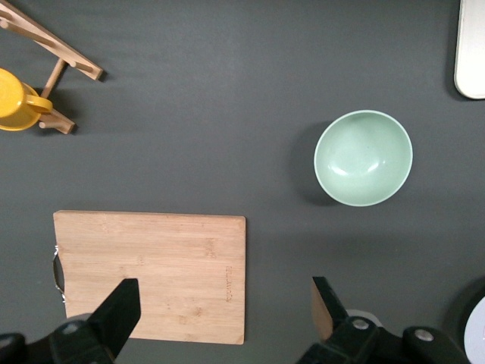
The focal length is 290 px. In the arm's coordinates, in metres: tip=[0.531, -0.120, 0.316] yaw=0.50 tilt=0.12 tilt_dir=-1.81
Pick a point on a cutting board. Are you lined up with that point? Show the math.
Cutting board: pixel (186, 259)
Where the gripper would land: (254, 188)
Gap right in the image ≈ -0.118 m
Gap up in the image ≈ -0.121 m
Image right, in the arm's axes = (cos(yaw), sin(yaw)) = (cos(0.50), sin(0.50)) = (0.878, 0.479)
Image up, in the arm's axes = (-sin(yaw), cos(yaw)) = (-0.479, 0.878)
Move = gap right * image right + gap up * image up = -0.118 * (0.878, 0.479) + (-0.121) * (-0.479, 0.878) = (-0.046, -0.163) m
New position = tip + move = (0.531, -0.120) + (-0.046, -0.163) = (0.485, -0.283) m
Length of the move = sqrt((-0.046)^2 + (-0.163)^2) = 0.169 m
Lined up (within 0.02 m)? 0.169 >= 0.02, so no
